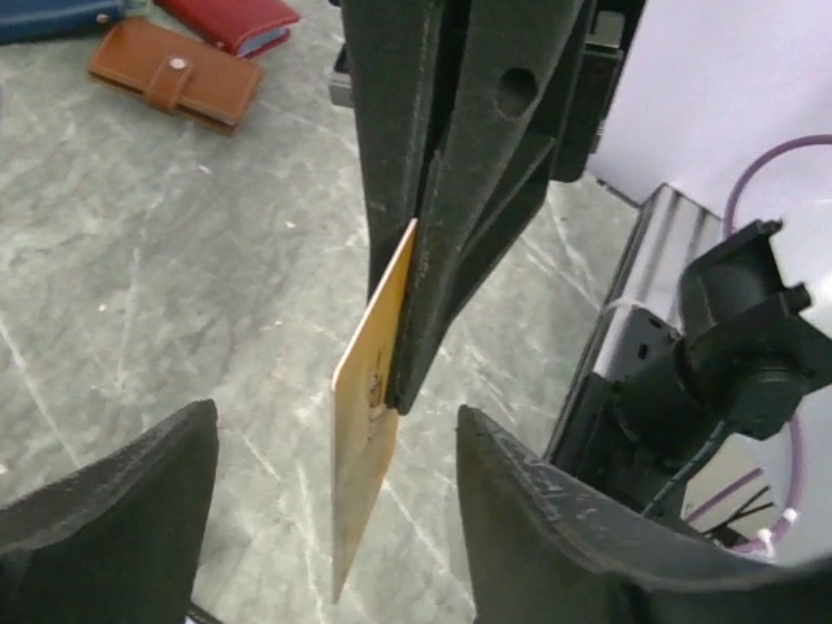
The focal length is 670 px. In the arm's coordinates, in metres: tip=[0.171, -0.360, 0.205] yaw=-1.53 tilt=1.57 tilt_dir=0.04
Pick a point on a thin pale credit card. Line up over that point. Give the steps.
Thin pale credit card: pixel (357, 384)
Going straight down, the gripper lands at: (335, 416)
Error right in the picture ≈ 0.000 m
Error up in the picture ≈ -0.002 m
Picture right, in the arm's axes = (cos(yaw), sin(yaw)) = (cos(-1.53), sin(-1.53)) = (0.041, -0.999)
Picture up, in the arm's axes = (-sin(yaw), cos(yaw)) = (0.999, 0.041)
Move = error right * picture right + error up * picture up = 0.000 * (0.041, -0.999) + (-0.002) * (0.999, 0.041) = (-0.002, 0.000) m
Goal = tip + move = (0.171, -0.360) + (-0.002, 0.000) = (0.169, -0.360) m
Distance to move = sqrt((-0.002)^2 + 0.000^2) = 0.002 m
Already lined up (within 0.02 m)? 0.002 < 0.02, so yes
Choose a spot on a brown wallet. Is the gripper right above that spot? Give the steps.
Brown wallet: pixel (193, 81)
Going straight down, the gripper lands at: (335, 416)
Error right in the picture ≈ -0.066 m
Error up in the picture ≈ 0.338 m
Picture right, in the arm's axes = (cos(yaw), sin(yaw)) = (cos(-1.53), sin(-1.53)) = (0.041, -0.999)
Picture up, in the arm's axes = (-sin(yaw), cos(yaw)) = (0.999, 0.041)
Move = error right * picture right + error up * picture up = -0.066 * (0.041, -0.999) + 0.338 * (0.999, 0.041) = (0.335, 0.080) m
Goal = tip + move = (0.171, -0.360) + (0.335, 0.080) = (0.506, -0.280) m
Distance to move = sqrt(0.335^2 + 0.080^2) = 0.344 m
Lined up (within 0.02 m)? 0.344 >= 0.02, so no
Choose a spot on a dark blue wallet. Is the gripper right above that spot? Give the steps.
Dark blue wallet: pixel (19, 0)
Going straight down, the gripper lands at: (335, 416)
Error right in the picture ≈ -0.182 m
Error up in the picture ≈ 0.355 m
Picture right, in the arm's axes = (cos(yaw), sin(yaw)) = (cos(-1.53), sin(-1.53)) = (0.041, -0.999)
Picture up, in the arm's axes = (-sin(yaw), cos(yaw)) = (0.999, 0.041)
Move = error right * picture right + error up * picture up = -0.182 * (0.041, -0.999) + 0.355 * (0.999, 0.041) = (0.347, 0.196) m
Goal = tip + move = (0.171, -0.360) + (0.347, 0.196) = (0.518, -0.164) m
Distance to move = sqrt(0.347^2 + 0.196^2) = 0.399 m
Lined up (within 0.02 m)? 0.399 >= 0.02, so no
